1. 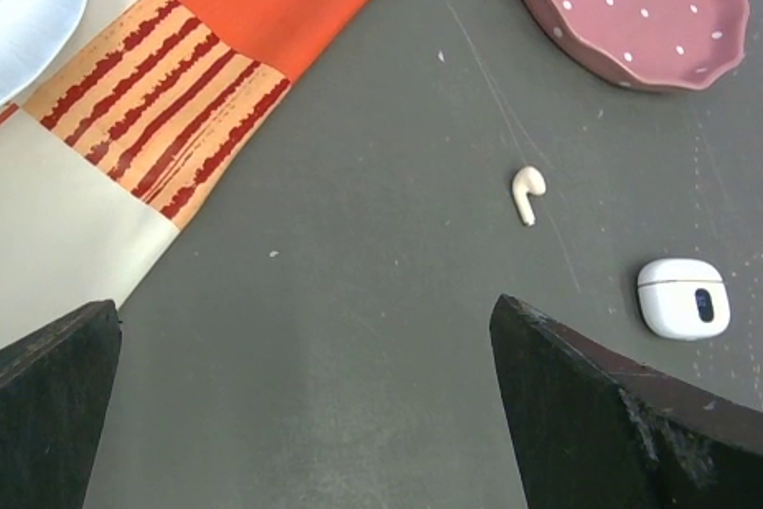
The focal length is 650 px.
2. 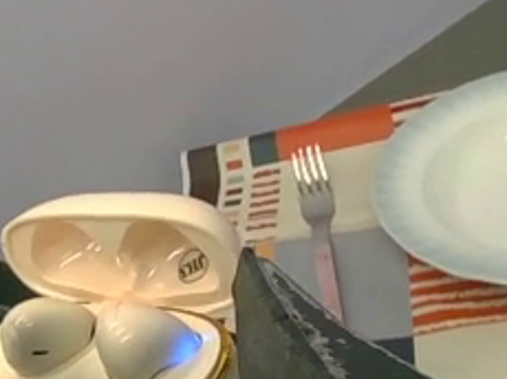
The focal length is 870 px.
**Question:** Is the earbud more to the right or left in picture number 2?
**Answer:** Left

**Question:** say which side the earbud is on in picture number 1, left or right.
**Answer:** Right

